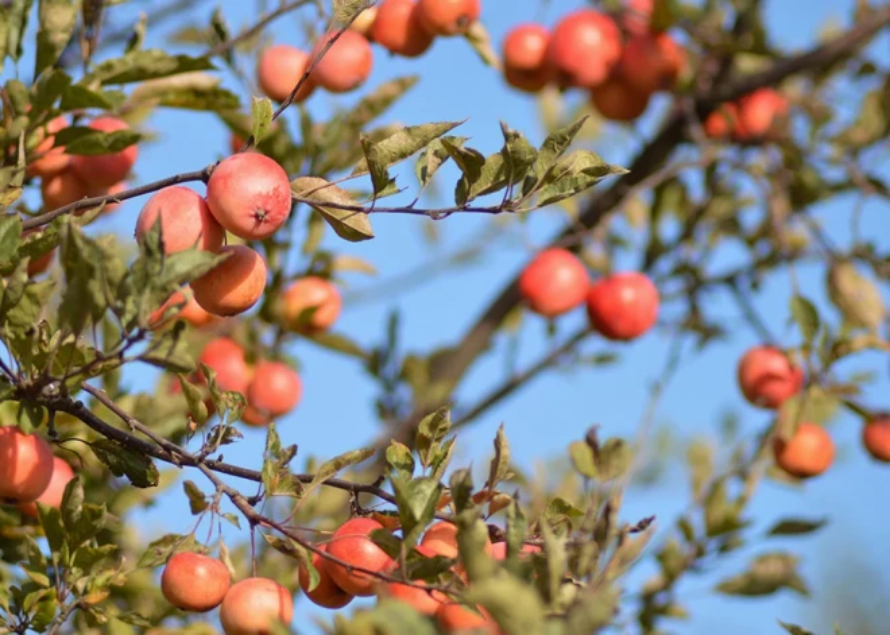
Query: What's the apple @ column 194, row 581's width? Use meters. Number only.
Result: 0.034
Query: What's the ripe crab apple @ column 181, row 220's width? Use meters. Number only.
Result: 0.040
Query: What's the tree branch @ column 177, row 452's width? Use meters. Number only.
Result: 0.008
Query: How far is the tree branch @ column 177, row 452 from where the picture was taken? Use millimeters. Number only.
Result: 822
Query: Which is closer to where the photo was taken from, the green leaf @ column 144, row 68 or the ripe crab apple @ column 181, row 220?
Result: ripe crab apple
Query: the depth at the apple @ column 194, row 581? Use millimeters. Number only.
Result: 834
